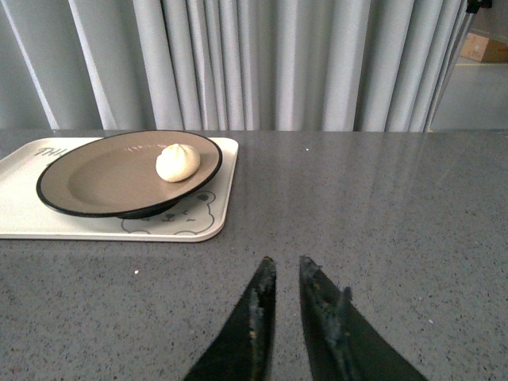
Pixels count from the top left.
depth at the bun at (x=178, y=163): 40.7cm
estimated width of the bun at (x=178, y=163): 6.1cm
